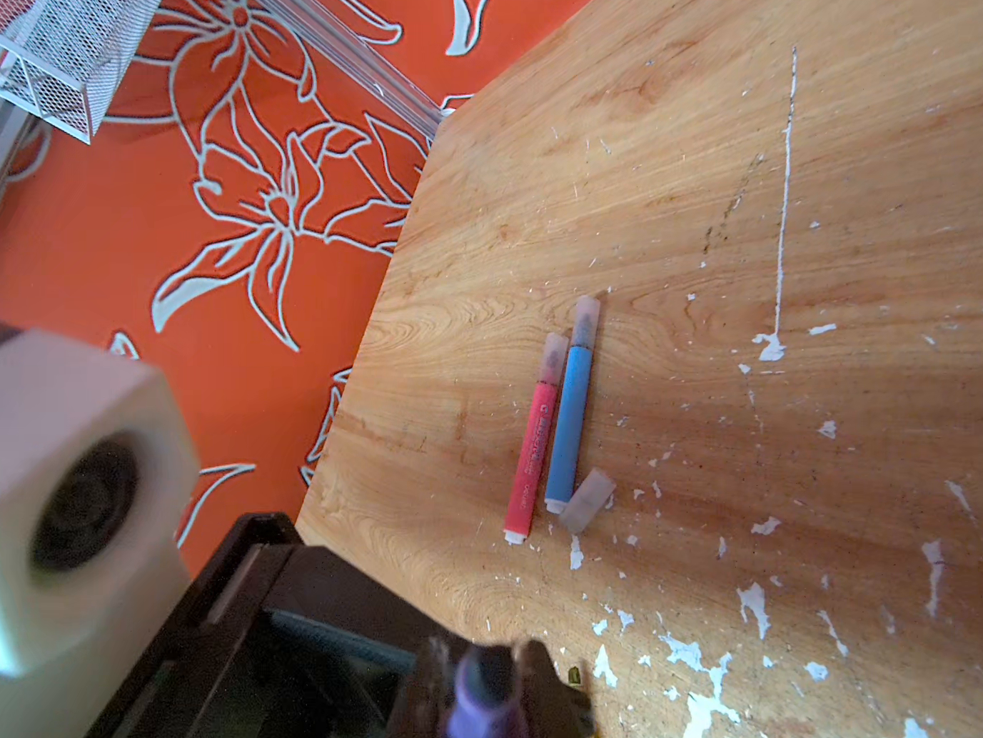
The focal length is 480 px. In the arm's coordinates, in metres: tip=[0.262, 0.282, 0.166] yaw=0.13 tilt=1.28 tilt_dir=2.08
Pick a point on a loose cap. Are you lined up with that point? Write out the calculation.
Loose cap: at (587, 502)
Spot straight below the gripper: (476, 666)
Gap right in the picture ≈ -0.077 m (measured in the arm's xy plane; from this camera angle, the point appears right of the landing spot)
Gap up in the picture ≈ 0.098 m
Picture right, in the arm's axes = (cos(yaw), sin(yaw)) = (cos(0.13), sin(0.13)) = (0.992, 0.130)
Picture up, in the arm's axes = (-sin(yaw), cos(yaw)) = (-0.130, 0.992)
Move = gap right × picture right + gap up × picture up = -0.077 × (0.992, 0.130) + 0.098 × (-0.130, 0.992) = (-0.089, 0.087) m
Target = tip + move = (0.262, 0.282) + (-0.089, 0.087) = (0.173, 0.369) m
Distance to move = √((-0.089)² + 0.087²) = 0.124 m
Lined up (within 0.02 m)? 0.124 ≥ 0.02, so no
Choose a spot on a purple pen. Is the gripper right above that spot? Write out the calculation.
Purple pen: at (481, 728)
Spot straight below the gripper: (476, 666)
Gap right in the picture ≈ 0.019 m
Gap up in the picture ≈ -0.012 m
Picture right, in the arm's axes = (cos(yaw), sin(yaw)) = (cos(0.13), sin(0.13)) = (0.992, 0.130)
Picture up, in the arm's axes = (-sin(yaw), cos(yaw)) = (-0.130, 0.992)
Move = gap right × picture right + gap up × picture up = 0.019 × (0.992, 0.130) + (-0.012) × (-0.130, 0.992) = (0.020, -0.009) m
Target = tip + move = (0.262, 0.282) + (0.020, -0.009) = (0.282, 0.273) m
Distance to move = √(0.020² + (-0.009)²) = 0.022 m
Lined up (within 0.02 m)? 0.022 ≥ 0.02, so no
